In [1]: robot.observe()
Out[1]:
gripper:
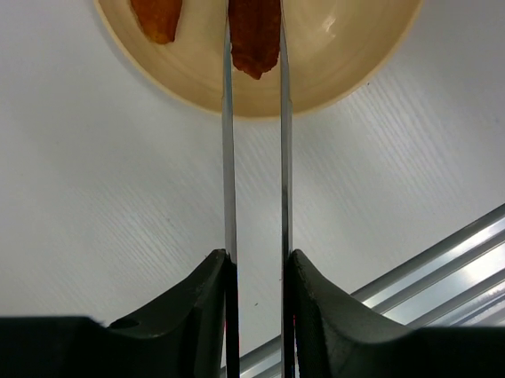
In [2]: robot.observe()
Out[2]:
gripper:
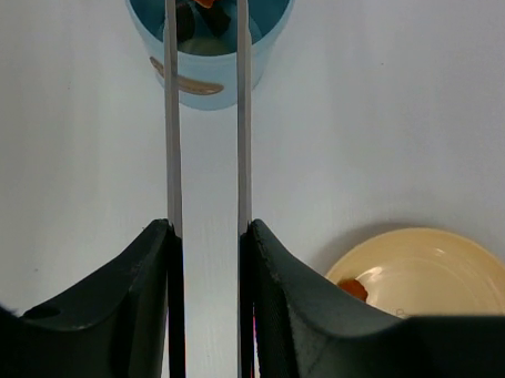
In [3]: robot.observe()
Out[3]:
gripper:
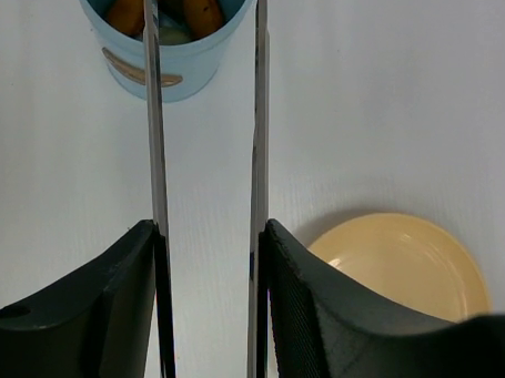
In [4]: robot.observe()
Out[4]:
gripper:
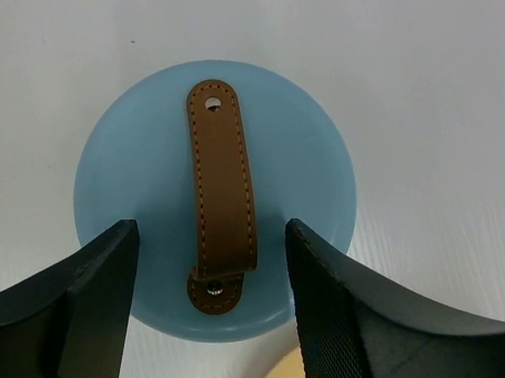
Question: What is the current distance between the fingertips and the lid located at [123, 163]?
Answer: around 4.0 centimetres

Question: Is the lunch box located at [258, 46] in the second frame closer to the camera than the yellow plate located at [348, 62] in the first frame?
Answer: no

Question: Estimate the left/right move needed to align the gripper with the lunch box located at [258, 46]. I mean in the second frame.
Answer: 2.9 centimetres to the right

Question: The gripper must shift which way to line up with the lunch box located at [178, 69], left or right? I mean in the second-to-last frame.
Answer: left

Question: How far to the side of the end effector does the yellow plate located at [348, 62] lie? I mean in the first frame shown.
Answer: 5.8 centimetres to the right

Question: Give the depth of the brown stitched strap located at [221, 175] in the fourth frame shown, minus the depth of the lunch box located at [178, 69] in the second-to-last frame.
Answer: -13.2 centimetres

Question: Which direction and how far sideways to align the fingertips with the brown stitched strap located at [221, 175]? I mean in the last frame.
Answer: 0.4 centimetres to the right

